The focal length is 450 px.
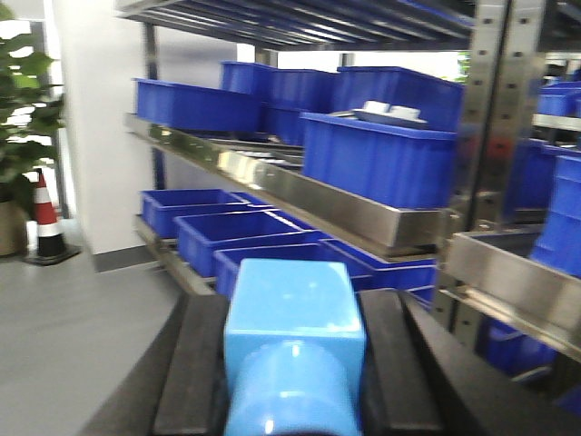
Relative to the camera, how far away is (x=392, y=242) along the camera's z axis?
85.6cm

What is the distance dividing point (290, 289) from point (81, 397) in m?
1.707

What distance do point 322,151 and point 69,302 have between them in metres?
1.623

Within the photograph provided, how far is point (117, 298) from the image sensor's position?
6.998ft

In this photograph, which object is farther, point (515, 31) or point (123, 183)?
point (123, 183)

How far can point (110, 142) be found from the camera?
220.4 centimetres

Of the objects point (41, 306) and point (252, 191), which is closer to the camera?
point (252, 191)

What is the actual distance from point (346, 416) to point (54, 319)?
219.5 centimetres

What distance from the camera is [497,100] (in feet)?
2.660

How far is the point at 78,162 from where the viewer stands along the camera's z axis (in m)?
2.265

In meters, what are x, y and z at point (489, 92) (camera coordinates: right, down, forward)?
(0.361, -0.200, 0.814)

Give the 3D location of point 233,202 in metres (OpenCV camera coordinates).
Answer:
(-0.282, -0.005, 2.288)

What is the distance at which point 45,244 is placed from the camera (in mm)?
2431

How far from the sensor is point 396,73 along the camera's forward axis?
137.9cm

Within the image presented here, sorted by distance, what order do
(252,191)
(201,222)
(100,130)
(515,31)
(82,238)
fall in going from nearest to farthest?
(515,31) < (252,191) < (201,222) < (100,130) < (82,238)

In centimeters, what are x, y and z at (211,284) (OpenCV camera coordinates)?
(-29.0, 30.5, 167.4)

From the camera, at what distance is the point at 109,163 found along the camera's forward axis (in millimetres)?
2228

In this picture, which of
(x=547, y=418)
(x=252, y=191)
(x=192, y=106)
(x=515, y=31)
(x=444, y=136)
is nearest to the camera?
(x=547, y=418)

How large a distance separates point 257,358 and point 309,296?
22 mm

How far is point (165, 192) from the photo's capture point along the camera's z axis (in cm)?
222.2

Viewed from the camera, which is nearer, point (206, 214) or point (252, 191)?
point (252, 191)

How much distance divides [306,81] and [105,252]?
4.541ft

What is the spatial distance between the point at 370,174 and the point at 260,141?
1107 millimetres
